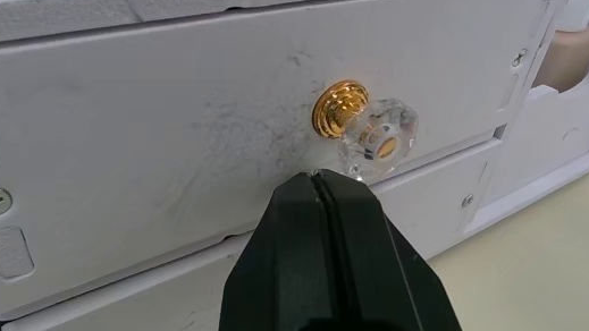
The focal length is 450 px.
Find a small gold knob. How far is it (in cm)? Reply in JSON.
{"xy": [343, 101], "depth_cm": 9.1}
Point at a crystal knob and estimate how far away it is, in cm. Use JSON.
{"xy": [376, 132], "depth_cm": 9.1}
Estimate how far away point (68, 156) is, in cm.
6.7
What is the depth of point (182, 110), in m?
0.075
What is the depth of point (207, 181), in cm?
8.7
